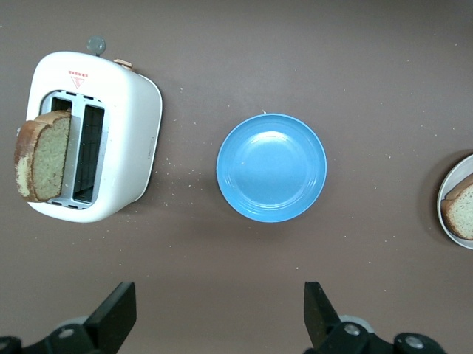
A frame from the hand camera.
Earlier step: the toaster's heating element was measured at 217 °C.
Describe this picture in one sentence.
A white toaster with a slice of bread in one slot, an empty blue plate and a partly visible white plate with bread on it sit on a brown surface, with two black robot gripper fingers at the bottom.
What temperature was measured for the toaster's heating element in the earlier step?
The heating element was measured at 217 °C.
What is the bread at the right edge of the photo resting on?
A white plate
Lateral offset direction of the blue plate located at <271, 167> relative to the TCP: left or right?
Easy: right.
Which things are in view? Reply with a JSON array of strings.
["white toaster", "bread slice in toaster", "blue plate", "white plate", "bread on white plate", "black gripper fingers"]
